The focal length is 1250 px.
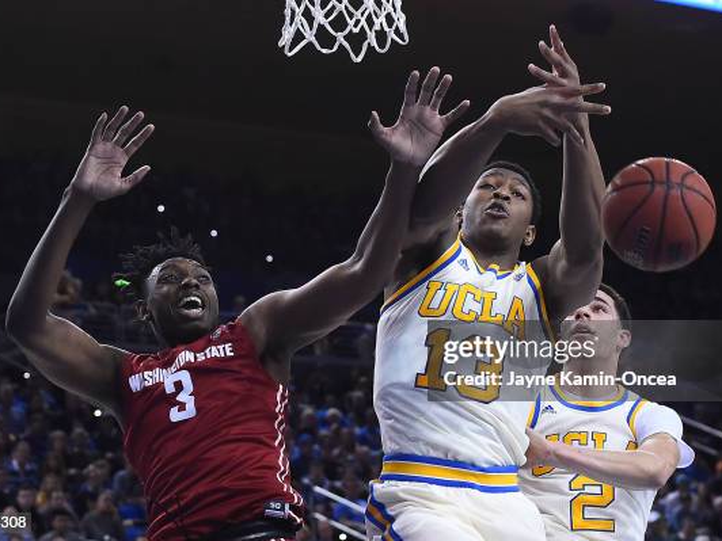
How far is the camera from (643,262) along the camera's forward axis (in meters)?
4.61

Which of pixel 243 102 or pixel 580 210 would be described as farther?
pixel 243 102

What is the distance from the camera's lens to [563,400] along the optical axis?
5.35 m

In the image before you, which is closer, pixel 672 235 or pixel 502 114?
pixel 502 114

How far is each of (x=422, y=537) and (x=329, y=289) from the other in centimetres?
91

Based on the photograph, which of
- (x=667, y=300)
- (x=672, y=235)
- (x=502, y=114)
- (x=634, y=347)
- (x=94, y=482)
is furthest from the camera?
(x=667, y=300)

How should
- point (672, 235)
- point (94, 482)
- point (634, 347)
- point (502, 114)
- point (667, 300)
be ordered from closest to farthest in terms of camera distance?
point (502, 114), point (672, 235), point (94, 482), point (634, 347), point (667, 300)

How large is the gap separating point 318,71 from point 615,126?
4859 millimetres

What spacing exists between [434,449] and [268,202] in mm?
14406

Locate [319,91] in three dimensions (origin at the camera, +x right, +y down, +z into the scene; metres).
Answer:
(-0.59, -2.54, 17.65)

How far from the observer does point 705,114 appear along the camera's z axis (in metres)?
18.6

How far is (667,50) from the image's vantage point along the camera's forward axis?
16.6 metres

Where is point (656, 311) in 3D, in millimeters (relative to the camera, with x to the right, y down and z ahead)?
(4518, 623, 19092)

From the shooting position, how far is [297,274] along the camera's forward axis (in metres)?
17.5

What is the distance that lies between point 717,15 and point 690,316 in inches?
207

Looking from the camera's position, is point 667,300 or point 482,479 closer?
point 482,479

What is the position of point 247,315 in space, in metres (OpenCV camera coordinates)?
(-0.38, 0.15, 4.18)

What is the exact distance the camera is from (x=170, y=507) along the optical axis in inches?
155

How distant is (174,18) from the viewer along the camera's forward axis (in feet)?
51.0

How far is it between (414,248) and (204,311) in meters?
0.78

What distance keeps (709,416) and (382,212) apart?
13.4 m

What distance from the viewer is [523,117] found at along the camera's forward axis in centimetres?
380

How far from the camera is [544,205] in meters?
21.3
